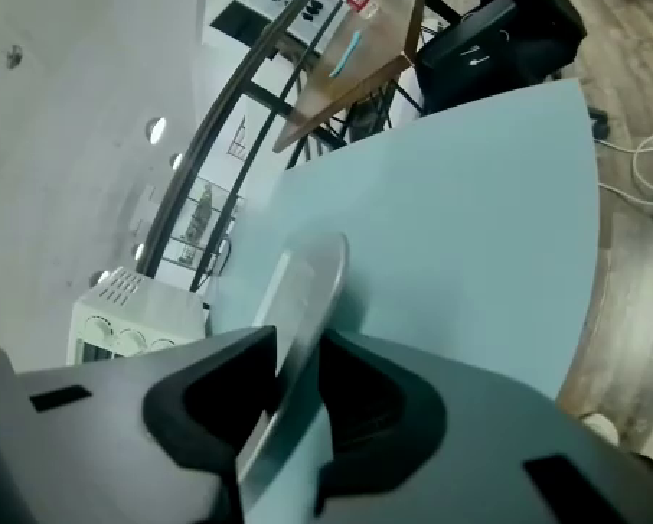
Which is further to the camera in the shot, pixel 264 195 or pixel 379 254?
pixel 264 195

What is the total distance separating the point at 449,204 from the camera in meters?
0.114

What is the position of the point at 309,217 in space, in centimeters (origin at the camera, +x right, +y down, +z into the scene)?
(-2.0, -5.2, 24.9)

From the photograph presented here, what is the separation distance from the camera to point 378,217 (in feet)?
0.517

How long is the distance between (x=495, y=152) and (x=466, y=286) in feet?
0.246

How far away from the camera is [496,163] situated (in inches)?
3.69

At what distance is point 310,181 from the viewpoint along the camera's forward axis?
286 millimetres

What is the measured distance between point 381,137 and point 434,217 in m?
0.113

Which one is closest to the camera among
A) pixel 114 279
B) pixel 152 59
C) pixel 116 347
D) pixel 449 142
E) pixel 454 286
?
pixel 454 286

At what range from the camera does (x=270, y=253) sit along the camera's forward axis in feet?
1.025

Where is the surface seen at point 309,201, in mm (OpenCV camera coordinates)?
(-21, -76, 264)

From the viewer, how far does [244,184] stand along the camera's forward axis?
84.5 cm

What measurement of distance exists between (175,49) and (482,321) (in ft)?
13.530

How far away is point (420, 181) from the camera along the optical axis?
0.442ft

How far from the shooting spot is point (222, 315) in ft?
1.352

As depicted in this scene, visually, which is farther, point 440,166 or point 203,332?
point 203,332

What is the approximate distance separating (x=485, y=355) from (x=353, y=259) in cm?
10.6

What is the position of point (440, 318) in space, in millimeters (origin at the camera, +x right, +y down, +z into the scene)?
(55, 28, 101)

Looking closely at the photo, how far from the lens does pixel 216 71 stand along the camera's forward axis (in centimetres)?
244.1

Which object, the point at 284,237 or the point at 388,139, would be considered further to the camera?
the point at 284,237

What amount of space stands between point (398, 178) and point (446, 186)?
0.043 m

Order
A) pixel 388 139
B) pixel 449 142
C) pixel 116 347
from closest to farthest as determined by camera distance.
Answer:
pixel 449 142
pixel 388 139
pixel 116 347

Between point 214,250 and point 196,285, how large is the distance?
15.5cm
